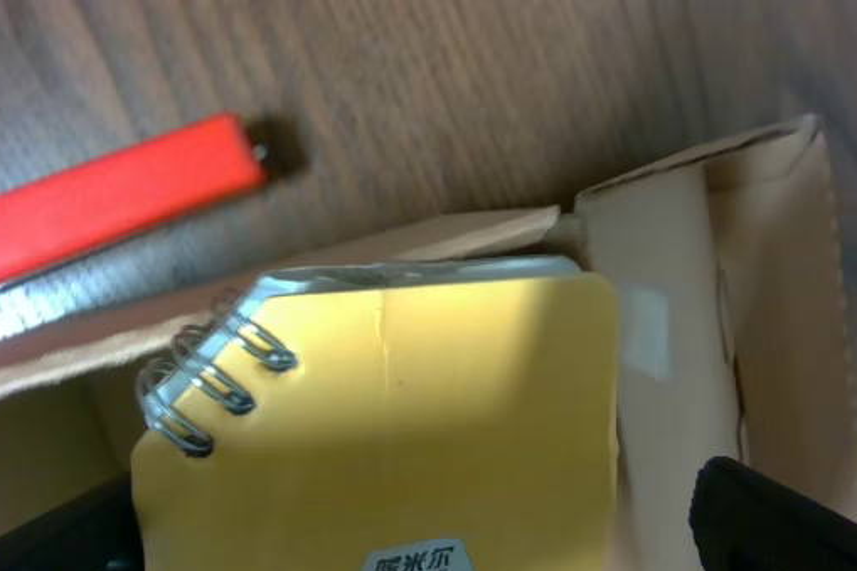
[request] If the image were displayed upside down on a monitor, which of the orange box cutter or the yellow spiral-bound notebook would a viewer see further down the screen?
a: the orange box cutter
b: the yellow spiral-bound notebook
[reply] a
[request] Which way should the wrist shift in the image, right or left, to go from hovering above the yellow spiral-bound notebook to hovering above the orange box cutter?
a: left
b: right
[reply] a
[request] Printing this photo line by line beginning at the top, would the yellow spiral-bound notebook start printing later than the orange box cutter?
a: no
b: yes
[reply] b
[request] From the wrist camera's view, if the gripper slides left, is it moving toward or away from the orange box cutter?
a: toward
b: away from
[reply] a
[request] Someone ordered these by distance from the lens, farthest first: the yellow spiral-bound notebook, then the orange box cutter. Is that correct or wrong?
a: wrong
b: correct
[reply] a
